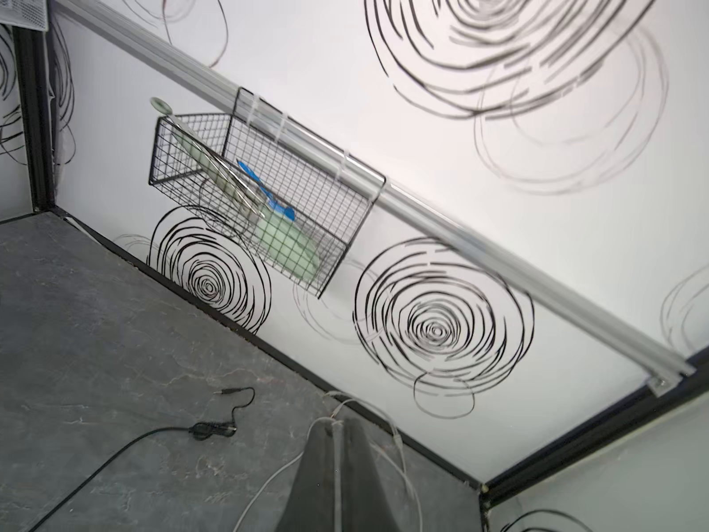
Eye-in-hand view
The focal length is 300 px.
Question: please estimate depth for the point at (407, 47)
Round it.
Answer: Approx. 0.40 m.

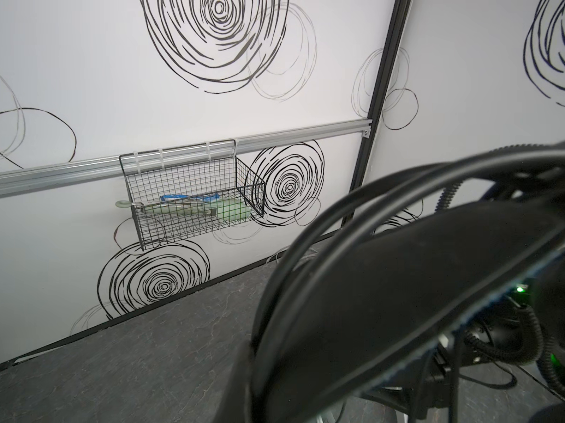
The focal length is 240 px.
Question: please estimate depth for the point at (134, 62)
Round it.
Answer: Approx. 0.43 m.

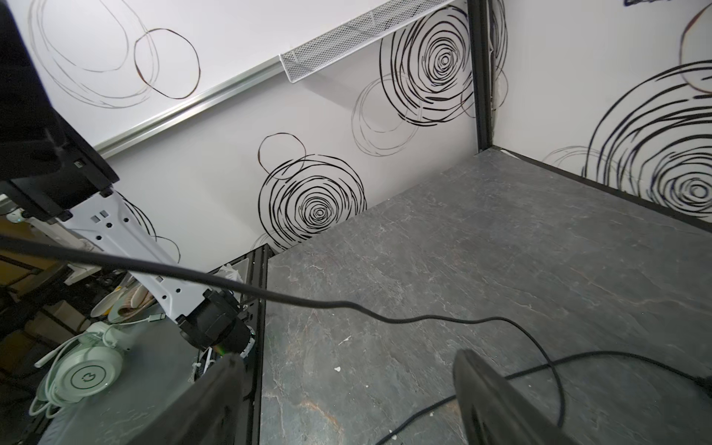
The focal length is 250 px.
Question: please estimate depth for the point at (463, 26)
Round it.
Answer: Approx. 0.62 m.

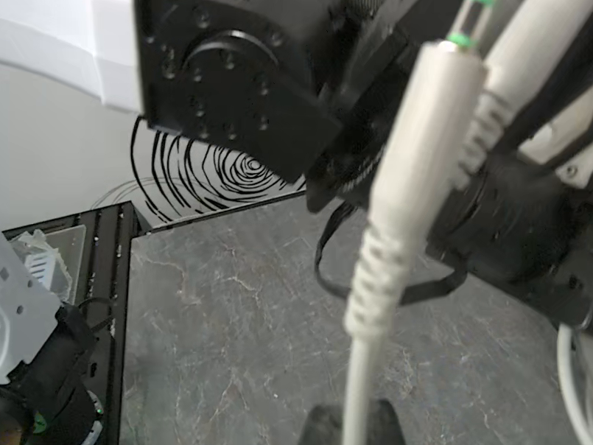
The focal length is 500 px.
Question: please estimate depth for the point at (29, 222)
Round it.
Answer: Approx. 0.74 m.

